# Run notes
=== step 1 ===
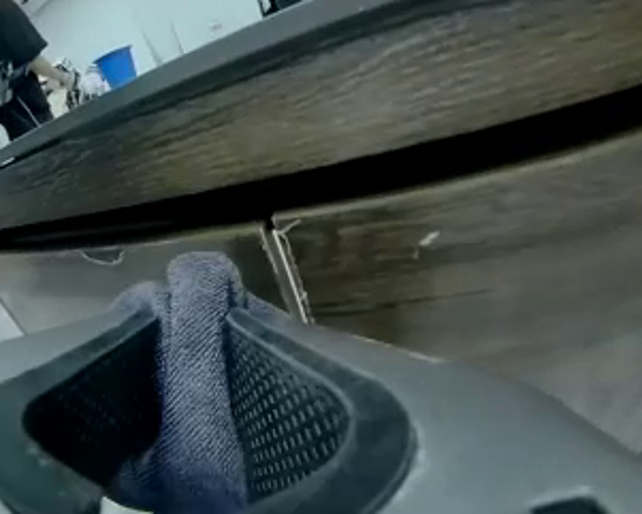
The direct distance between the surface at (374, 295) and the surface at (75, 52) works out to 505 cm.
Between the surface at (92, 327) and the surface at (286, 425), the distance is 6 cm.
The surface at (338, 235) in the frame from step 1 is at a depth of 17 cm.
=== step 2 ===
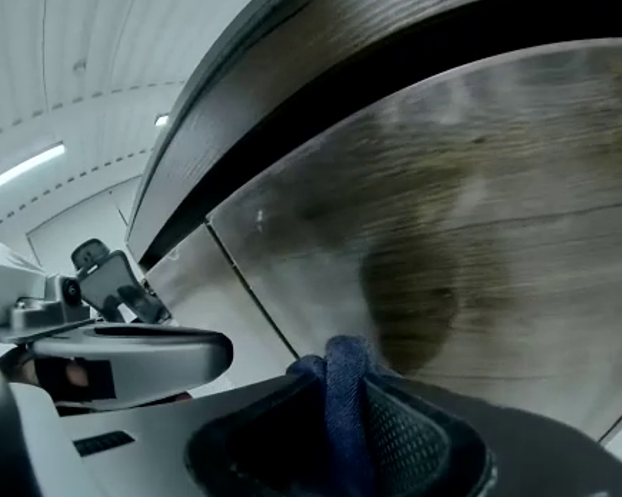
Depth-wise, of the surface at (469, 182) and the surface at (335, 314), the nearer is the surface at (469, 182).
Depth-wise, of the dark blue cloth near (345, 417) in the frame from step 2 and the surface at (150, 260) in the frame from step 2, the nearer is the dark blue cloth near (345, 417) in the frame from step 2.
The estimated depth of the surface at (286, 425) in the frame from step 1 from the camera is 9 cm.
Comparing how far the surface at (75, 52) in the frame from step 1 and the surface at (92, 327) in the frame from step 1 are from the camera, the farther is the surface at (75, 52) in the frame from step 1.
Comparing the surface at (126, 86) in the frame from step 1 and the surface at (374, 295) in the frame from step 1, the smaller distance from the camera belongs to the surface at (126, 86) in the frame from step 1.
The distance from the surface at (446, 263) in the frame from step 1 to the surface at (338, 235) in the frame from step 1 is 6 cm.
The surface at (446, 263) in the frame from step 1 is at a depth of 18 cm.
